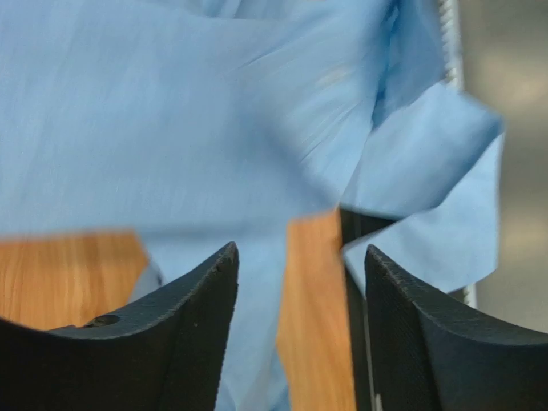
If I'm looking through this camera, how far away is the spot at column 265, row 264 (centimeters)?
40.1 centimeters.
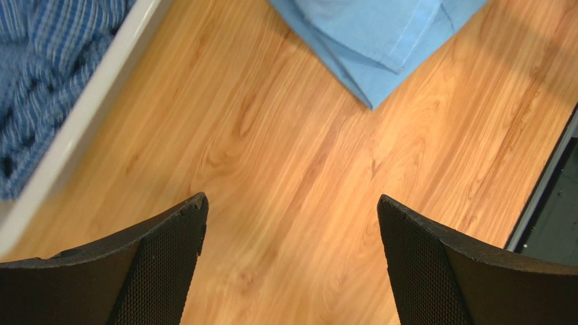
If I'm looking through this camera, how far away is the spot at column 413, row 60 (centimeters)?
33.2 centimeters.
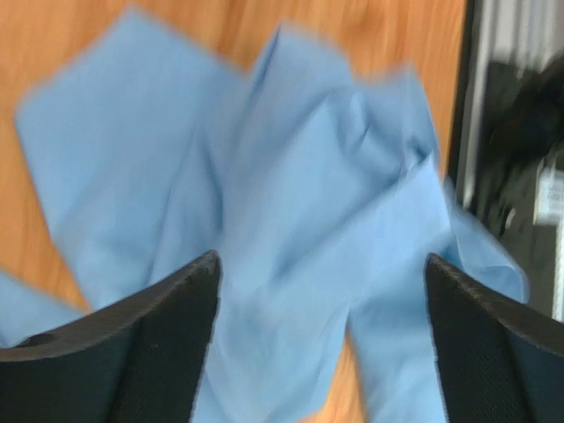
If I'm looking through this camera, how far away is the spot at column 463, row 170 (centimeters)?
43.3 centimeters.
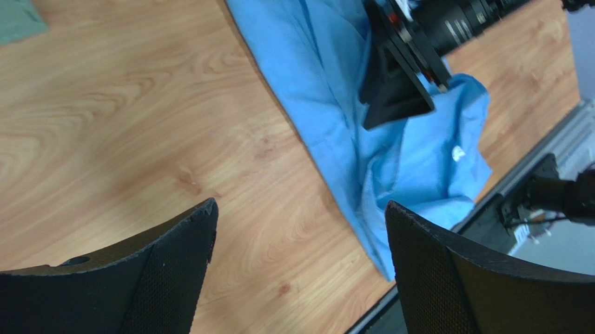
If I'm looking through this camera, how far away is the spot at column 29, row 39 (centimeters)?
23.7 centimeters.
